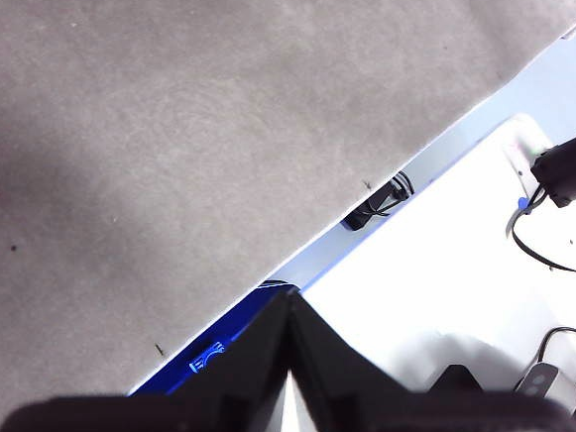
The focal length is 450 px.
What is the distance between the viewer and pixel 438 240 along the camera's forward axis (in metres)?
0.41

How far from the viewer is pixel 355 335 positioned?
35.6 centimetres

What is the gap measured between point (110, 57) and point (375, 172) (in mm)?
235

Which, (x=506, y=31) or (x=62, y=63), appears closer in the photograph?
(x=62, y=63)

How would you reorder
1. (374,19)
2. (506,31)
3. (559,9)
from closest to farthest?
(374,19) < (506,31) < (559,9)

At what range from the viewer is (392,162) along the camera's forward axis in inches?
16.42

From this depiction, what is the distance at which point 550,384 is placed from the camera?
379 mm

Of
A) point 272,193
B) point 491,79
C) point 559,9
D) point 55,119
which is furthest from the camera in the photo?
point 559,9

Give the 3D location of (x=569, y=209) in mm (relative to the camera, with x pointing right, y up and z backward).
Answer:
(312, 7, -501)

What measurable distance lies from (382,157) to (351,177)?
4.3 cm

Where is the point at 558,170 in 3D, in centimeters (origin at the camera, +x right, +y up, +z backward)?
(27.9, 4.7, -46.6)

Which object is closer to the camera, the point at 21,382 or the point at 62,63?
the point at 21,382

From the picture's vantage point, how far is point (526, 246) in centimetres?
46.0

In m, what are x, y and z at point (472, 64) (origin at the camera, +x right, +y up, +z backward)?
(0.203, 0.167, -0.499)

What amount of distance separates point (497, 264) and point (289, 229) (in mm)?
219

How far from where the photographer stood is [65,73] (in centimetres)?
32.0

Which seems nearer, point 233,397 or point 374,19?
point 233,397

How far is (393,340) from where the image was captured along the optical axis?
366 mm

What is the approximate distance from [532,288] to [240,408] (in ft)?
1.50

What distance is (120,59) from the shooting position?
1.112 feet

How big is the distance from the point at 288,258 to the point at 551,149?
336 mm

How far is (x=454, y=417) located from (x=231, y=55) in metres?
0.37

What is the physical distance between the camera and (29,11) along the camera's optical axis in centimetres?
32.2
